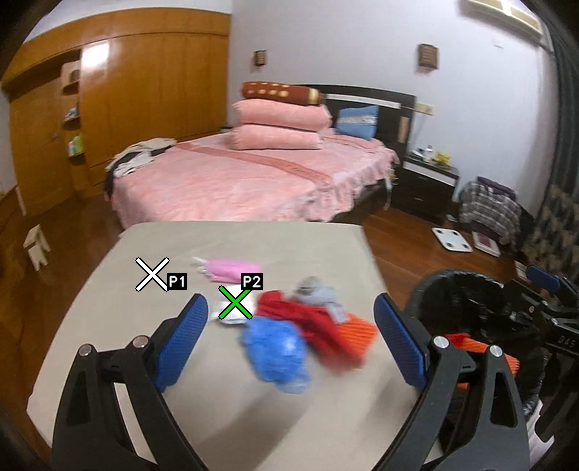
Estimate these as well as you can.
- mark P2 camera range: 273 mm.
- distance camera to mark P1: 348 mm.
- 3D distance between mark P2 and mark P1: 199 mm.
